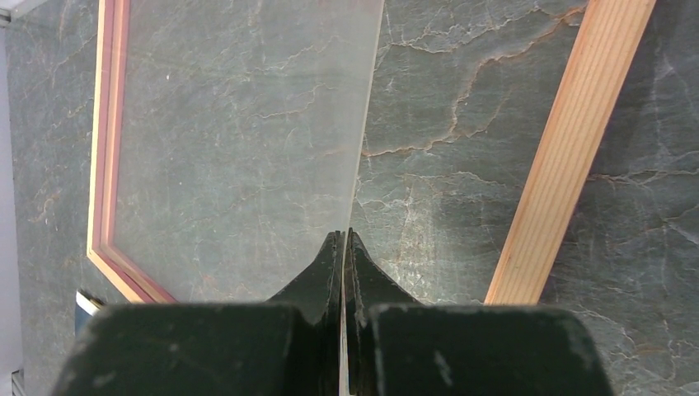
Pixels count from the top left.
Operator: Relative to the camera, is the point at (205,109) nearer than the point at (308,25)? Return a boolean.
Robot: False
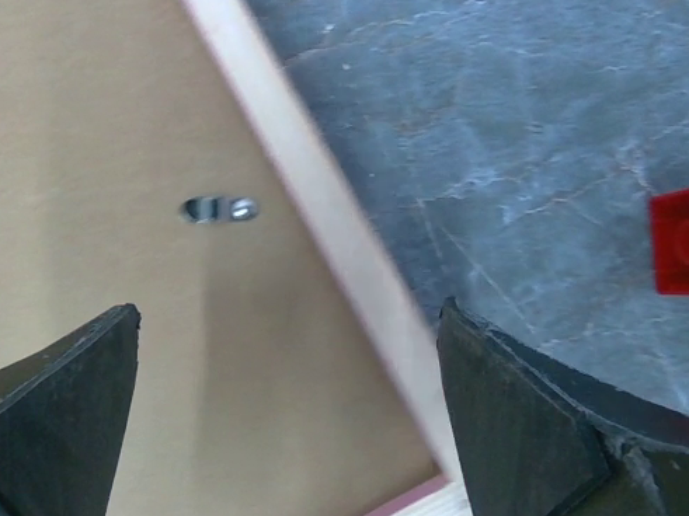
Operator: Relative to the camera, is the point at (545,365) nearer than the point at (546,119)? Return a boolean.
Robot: True
